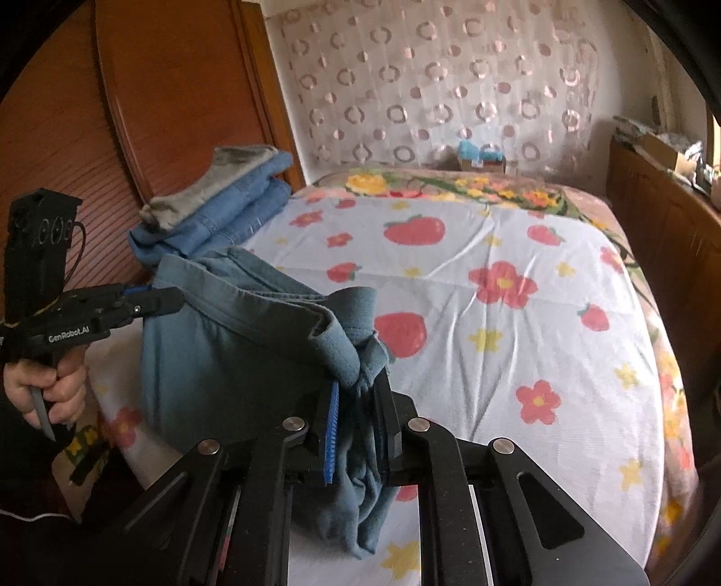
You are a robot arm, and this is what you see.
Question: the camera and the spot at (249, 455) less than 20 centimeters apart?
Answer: yep

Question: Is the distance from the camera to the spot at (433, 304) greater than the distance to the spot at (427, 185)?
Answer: nope

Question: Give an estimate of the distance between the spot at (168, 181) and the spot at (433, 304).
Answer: ~95.3 centimeters

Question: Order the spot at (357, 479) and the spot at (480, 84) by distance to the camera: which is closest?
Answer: The spot at (357, 479) is closest.

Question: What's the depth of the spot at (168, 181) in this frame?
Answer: Depth: 73.4 centimeters.

